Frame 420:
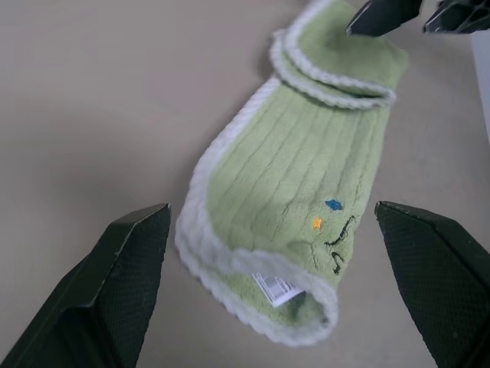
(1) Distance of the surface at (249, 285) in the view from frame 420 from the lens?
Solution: Maybe 158 mm.
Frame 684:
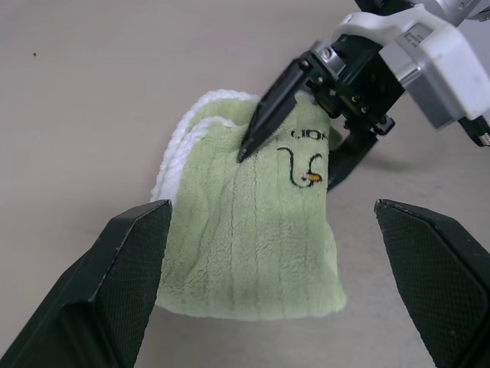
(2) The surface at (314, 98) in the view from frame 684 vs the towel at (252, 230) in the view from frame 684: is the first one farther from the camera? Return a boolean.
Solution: True
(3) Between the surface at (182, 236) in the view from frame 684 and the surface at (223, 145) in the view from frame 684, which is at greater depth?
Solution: Looks like the surface at (223, 145) in the view from frame 684.
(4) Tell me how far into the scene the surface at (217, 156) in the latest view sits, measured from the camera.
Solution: Close to 180 mm.
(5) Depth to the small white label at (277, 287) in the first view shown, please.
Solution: I'd say 155 mm.
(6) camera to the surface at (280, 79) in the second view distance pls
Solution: The depth is 177 mm.
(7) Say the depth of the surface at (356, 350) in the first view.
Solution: Looks like 167 mm.
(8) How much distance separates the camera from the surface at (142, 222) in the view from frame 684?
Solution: That's 78 mm.
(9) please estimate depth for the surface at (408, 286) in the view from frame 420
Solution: Roughly 83 mm from the viewpoint.
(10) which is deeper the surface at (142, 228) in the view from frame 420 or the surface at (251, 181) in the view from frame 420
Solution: The surface at (251, 181) in the view from frame 420 is further.
